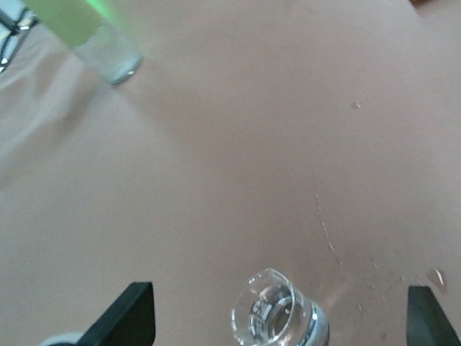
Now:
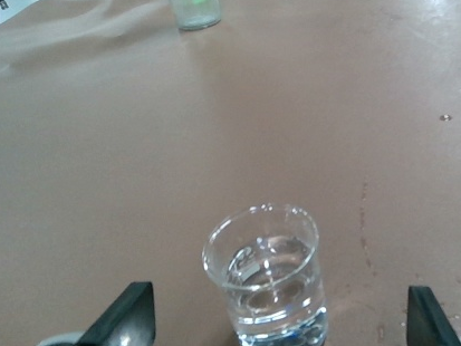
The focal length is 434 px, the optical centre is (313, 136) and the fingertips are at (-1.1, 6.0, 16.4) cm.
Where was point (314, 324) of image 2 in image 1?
[319, 324]
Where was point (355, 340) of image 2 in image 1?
[347, 321]
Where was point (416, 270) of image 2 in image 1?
[370, 255]
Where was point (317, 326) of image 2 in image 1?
[321, 324]
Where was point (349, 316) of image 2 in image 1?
[338, 306]
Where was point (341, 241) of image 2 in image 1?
[314, 251]
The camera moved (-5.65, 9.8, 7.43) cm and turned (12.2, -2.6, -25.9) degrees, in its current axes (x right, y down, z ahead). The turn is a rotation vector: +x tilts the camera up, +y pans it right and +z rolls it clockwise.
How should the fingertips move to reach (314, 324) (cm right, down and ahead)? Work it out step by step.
In image 1: (319, 324)
Lens distortion: small
Without the rotation = (319, 324) rotated by (-12.2, 2.6, 25.9) degrees = (225, 428)
Disparity in y = 428 - 324 = 104 px
Pixels from centre = 428 - 136 = 292 px
Depth = (focal length * move down - pixels from centre * move ahead) / disparity = (434 * 9.8 - 292 * 7.43) / 104 = (4253.2 - 2169.56) / 104 = 2083.64 / 104 = 20.0 cm
Right of the camera = (x - centre x) * depth / focal length = (314 - 313) * 20.0 / 434 = 0.0 cm
Down from the camera = (y - centre y) * depth / focal length = (324 - 136) * 20.0 / 434 = 8.7 cm
Offset = (right, down, depth) - fingertips = (0.0, 8.7, 20.0) - (-1.1, 6.0, 16.4) = (1.1, 2.7, 3.6) cm
Is that point where the fingertips would close? no
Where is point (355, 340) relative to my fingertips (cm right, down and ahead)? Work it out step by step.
In image 1: (347, 321)
Lens distortion: small
Without the rotation = (347, 321) rotated by (-12.2, 2.6, 25.9) degrees = (254, 440)
Disparity in x = 254 - 355 = -101 px
Pixels from centre = 254 - 313 = -59 px
Depth = (focal length * move right - pixels from centre * move ahead) / disparity = (434 * (-5.65) - (-59) * 7.43) / (-101) = (-2452.1 - (-438.37)) / (-101) = -2013.73 / (-101) = 19.9 cm
Right of the camera = (x - centre x) * depth / focal length = (355 - 313) * 19.9 / 434 = 1.9 cm
Down from the camera = (y - centre y) * depth / focal length = (340 - 136) * 19.9 / 434 = 9.4 cm
Offset = (right, down, depth) - fingertips = (1.9, 9.4, 19.9) - (-1.1, 6.0, 16.4) = (3.0, 3.4, 3.5) cm
Is that point where the fingertips would close? no
